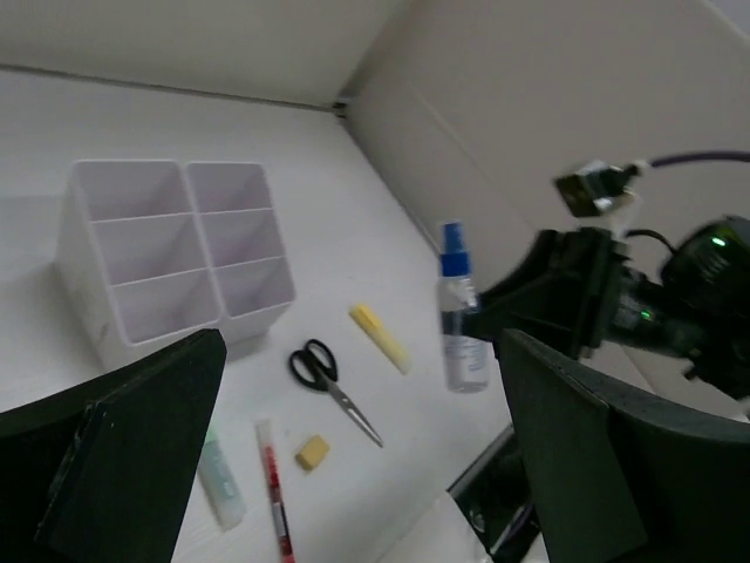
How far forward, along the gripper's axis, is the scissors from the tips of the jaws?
18.7 cm
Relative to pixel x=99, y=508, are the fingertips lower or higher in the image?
higher
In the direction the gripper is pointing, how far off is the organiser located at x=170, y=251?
24.3 cm
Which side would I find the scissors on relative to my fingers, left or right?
left
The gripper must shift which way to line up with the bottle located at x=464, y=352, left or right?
right
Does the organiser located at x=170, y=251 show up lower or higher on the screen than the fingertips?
higher
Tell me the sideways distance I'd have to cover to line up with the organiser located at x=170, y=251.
left: 20.6 cm
